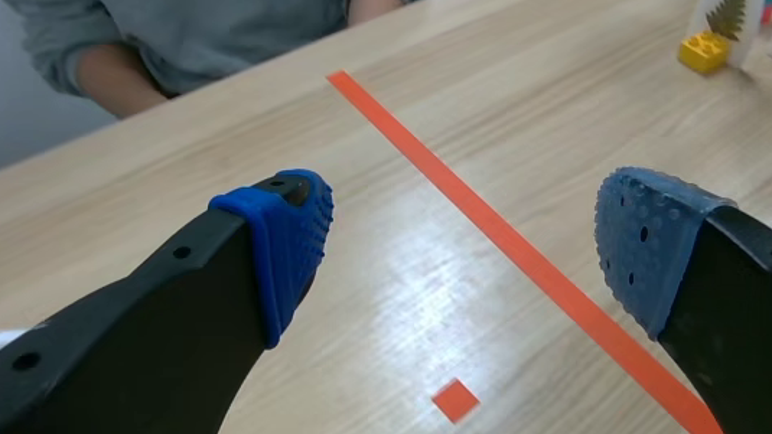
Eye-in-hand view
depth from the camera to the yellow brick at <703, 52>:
53 centimetres
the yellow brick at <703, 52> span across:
5 centimetres
